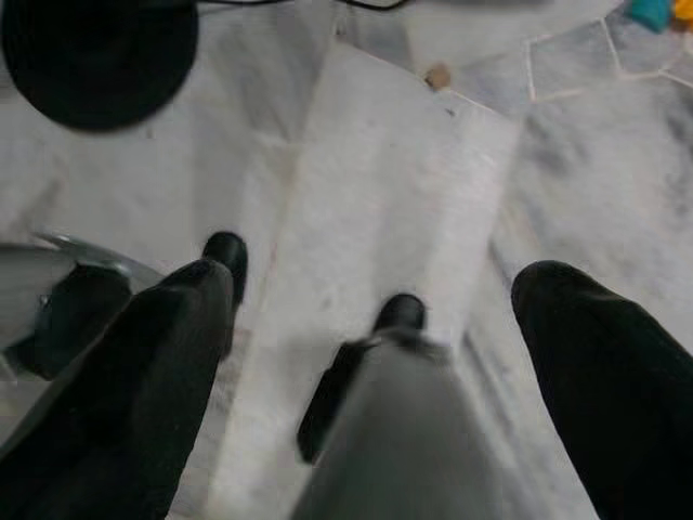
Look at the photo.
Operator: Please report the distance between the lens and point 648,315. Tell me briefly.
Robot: Point 648,315 has a depth from the camera of 0.071 m.
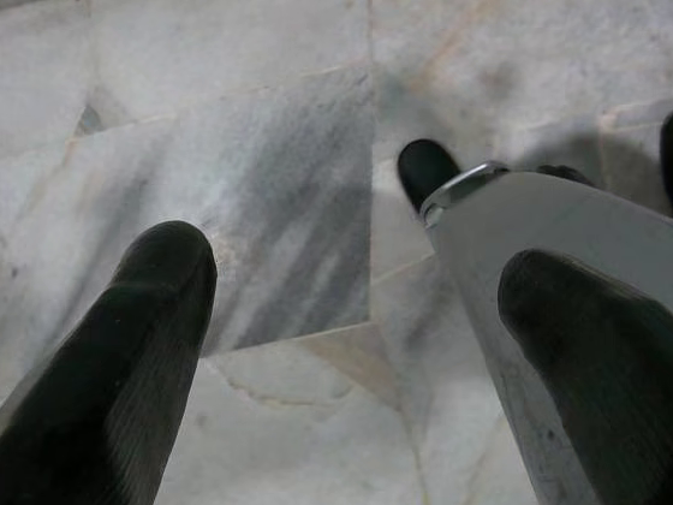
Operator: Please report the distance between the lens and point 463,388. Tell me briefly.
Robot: Point 463,388 has a depth from the camera of 0.636 m.
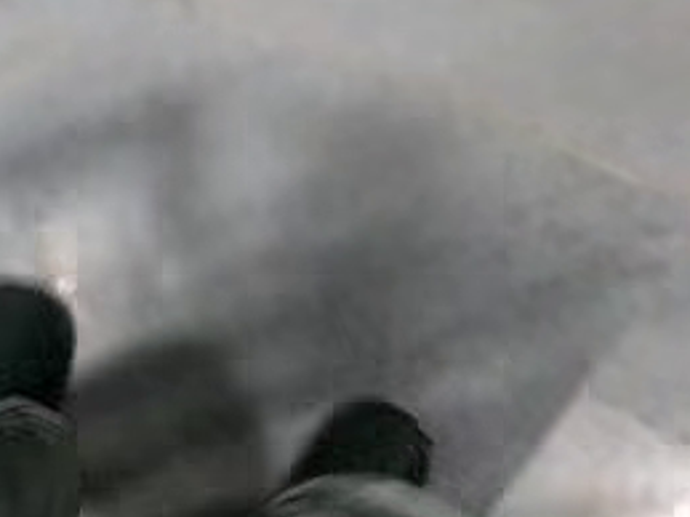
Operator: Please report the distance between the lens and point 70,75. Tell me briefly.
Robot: Point 70,75 has a depth from the camera of 0.636 m.
